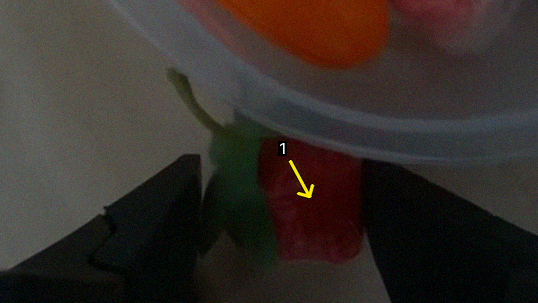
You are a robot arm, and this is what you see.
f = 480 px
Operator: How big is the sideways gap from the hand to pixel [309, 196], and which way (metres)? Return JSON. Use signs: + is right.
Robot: {"right_m": 0.004}
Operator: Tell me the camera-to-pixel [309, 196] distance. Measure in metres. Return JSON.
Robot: {"answer_m": 0.099}
